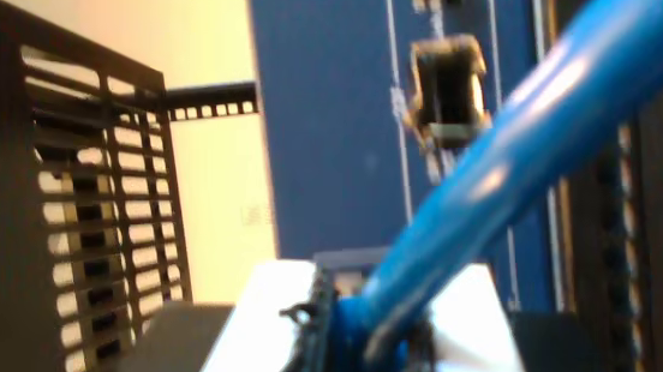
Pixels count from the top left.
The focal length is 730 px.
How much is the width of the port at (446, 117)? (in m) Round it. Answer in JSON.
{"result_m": 0.01}
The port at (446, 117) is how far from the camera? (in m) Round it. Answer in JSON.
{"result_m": 0.12}
